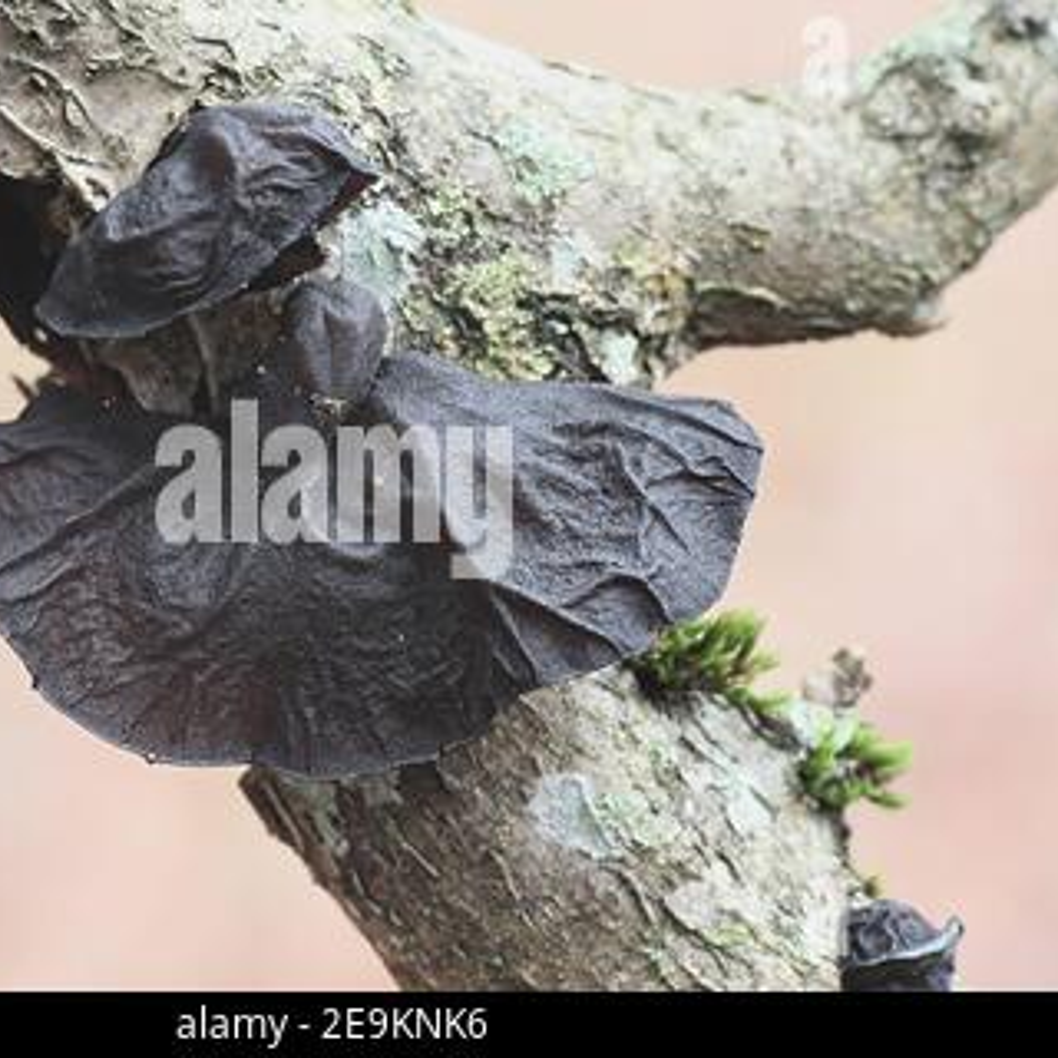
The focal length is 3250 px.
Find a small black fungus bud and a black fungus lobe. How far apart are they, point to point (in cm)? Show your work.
Small black fungus bud: at (209, 223), depth ≈ 17.8 cm
Black fungus lobe: at (335, 596), depth ≈ 18.0 cm
Gap in the image plane ≈ 2.2 cm
Depth gap = 18.0 - 17.8 = 0.2 cm
Distance = √(gap in the image plane² + depth gap²) = √(2.2² + 0.2²) = 2.2 cm
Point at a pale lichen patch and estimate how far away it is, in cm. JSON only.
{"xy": [573, 814], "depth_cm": 19.6}
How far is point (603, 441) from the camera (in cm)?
18.5
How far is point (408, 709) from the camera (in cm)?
18.2
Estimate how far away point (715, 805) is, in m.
0.20
